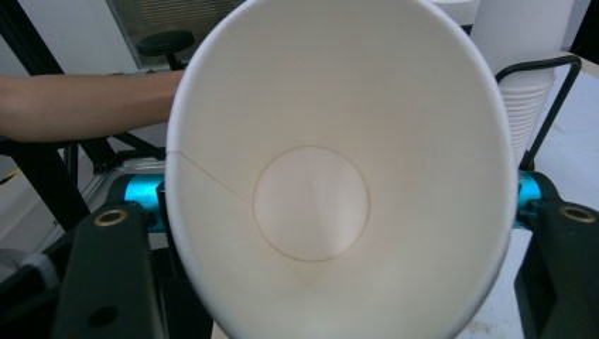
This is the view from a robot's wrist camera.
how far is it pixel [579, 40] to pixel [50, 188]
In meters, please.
approx. 1.582 meters
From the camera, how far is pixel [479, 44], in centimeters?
approx. 24.5 centimeters
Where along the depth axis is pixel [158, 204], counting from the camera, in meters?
approx. 0.081 meters
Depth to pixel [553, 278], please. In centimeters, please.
approx. 5.4 centimeters
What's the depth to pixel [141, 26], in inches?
approx. 93.3 inches
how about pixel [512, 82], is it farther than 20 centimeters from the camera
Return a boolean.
true
